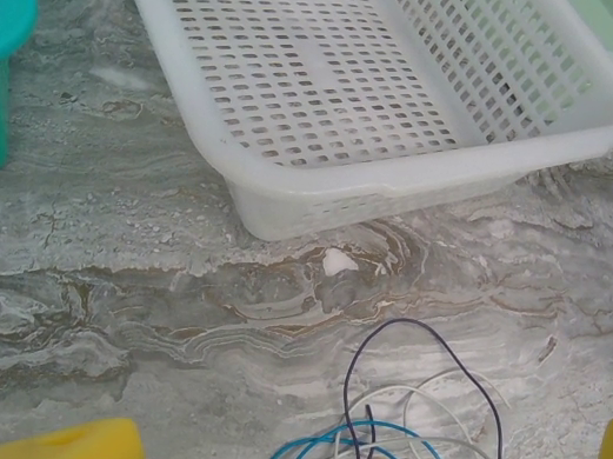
To drag the marble away from the centre of the photo, which way should it be pulled, right or left? Answer in JSON.
Answer:
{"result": "left"}
If the marble switched sides relative to the gripper, would it end up on the camera's left? Answer in JSON.
Answer:
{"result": "no"}
